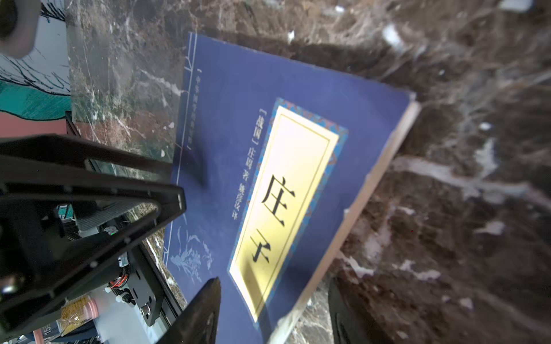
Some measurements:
> From the hand camera, give the yellow label at (x=301, y=145)'s vertical offset from the gripper centerline.
A correction of 0.064 m up.
> 0.03 m forward along the gripper axis — would that still leave it short of the yellow label at (x=301, y=145)? Answer yes or no.
no
> Side offset from my fingertips to the yellow label at (x=301, y=145)?
0.013 m to the right or so.
